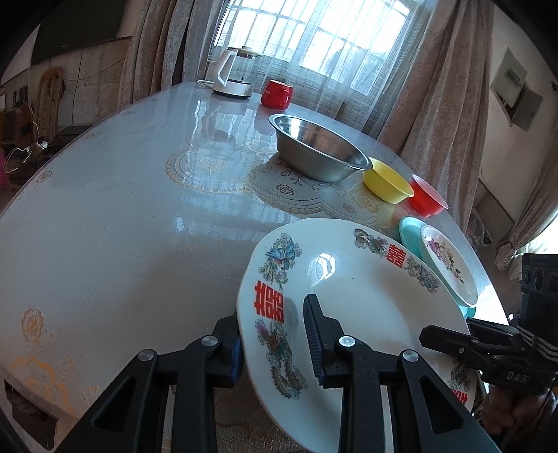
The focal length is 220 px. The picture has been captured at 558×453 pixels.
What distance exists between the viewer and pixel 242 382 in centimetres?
10.5

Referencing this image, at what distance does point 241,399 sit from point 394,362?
0.086 m

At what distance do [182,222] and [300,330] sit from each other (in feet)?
0.416

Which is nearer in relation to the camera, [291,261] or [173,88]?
[291,261]

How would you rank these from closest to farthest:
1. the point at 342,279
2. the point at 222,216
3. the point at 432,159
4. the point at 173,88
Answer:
the point at 342,279
the point at 222,216
the point at 173,88
the point at 432,159

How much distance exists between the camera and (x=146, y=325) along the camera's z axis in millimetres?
106

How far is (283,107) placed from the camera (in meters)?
0.561

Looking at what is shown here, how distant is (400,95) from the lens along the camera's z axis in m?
0.788

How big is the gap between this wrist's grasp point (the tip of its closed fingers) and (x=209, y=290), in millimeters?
47

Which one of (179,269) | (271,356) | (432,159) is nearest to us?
(271,356)

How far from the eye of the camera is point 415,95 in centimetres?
74.7

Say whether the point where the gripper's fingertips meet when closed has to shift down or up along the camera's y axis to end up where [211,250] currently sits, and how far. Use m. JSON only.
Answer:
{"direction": "up", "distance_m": 0.029}

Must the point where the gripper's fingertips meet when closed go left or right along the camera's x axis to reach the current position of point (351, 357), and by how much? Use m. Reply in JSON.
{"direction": "right", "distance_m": 0.028}

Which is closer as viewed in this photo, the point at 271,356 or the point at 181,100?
the point at 271,356

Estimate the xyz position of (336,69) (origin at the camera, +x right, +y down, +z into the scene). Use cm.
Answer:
(31.5, -92.8, 82.7)

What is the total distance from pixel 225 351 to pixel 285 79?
1.218 m

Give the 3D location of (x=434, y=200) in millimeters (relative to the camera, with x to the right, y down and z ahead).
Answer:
(325, -89, 351)

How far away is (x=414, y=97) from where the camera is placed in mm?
756

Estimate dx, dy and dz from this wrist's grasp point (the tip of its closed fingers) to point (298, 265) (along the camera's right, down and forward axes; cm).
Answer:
(1.5, -2.0, 1.6)

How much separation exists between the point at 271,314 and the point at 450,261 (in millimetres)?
355

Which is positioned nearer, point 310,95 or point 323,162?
point 323,162

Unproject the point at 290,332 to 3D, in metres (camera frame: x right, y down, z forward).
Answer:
(0.007, 0.050, 0.115)

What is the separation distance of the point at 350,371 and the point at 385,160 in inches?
28.69

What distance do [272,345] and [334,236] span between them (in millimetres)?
109

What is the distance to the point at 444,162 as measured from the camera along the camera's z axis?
2.746 ft

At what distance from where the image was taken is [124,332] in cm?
9.7

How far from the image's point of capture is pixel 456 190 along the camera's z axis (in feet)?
3.315
